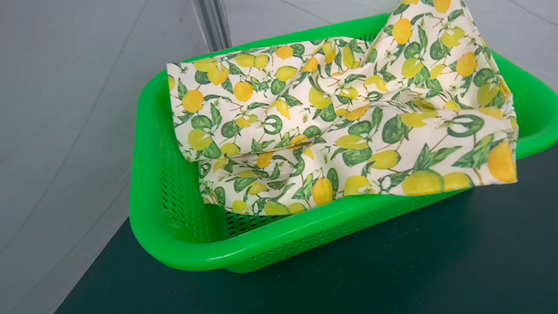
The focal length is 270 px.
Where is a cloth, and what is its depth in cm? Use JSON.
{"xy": [307, 124], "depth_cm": 27.3}
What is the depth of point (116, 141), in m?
0.33
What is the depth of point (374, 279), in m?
0.25
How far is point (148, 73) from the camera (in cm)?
36.0
